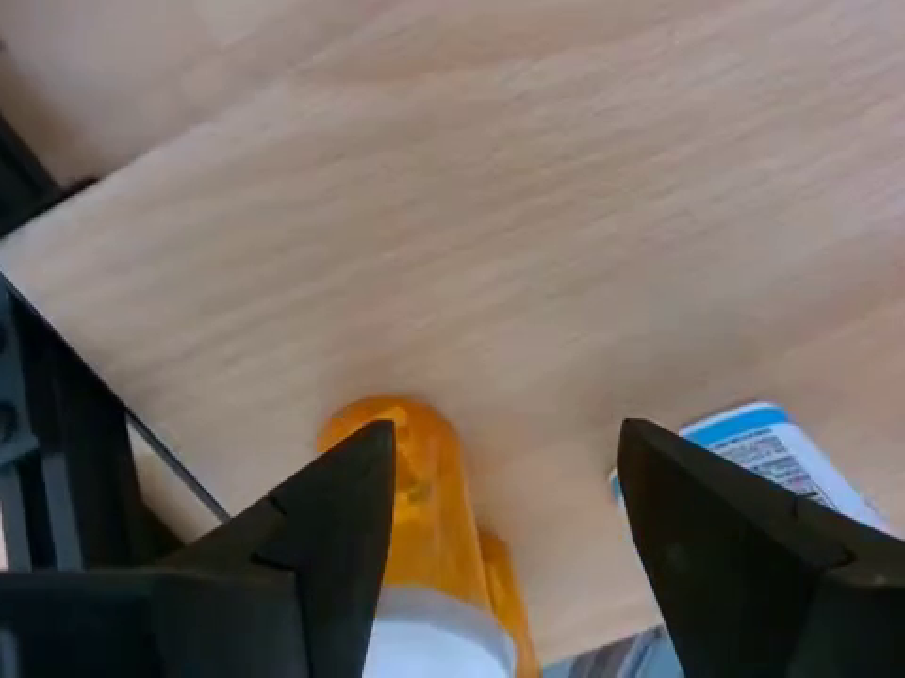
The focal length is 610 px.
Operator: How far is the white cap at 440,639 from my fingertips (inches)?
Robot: Approximately 1.3 inches.
